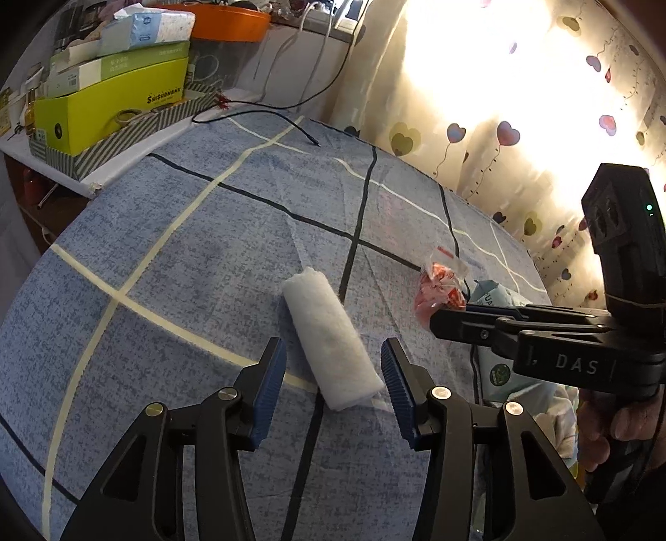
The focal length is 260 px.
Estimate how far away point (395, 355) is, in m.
0.101
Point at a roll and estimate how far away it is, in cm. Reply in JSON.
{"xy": [336, 353], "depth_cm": 16.0}
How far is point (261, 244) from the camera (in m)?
0.218
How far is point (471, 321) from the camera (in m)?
0.130
